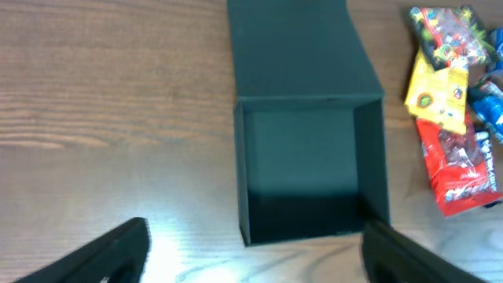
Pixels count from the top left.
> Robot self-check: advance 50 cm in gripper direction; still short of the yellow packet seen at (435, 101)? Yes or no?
no
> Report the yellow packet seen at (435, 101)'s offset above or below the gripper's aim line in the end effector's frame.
down by 5.1 cm
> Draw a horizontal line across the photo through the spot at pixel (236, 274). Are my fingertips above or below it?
above
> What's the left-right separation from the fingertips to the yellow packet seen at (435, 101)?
right by 29.6 cm
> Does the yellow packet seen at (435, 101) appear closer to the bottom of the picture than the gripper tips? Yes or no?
no
